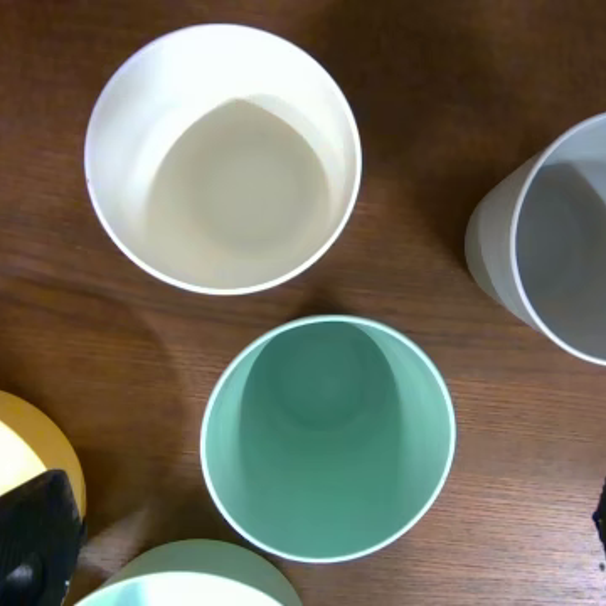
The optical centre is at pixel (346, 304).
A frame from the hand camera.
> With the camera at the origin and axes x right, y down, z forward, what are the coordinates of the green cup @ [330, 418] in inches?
(-0.2, 2.0, 9.8)
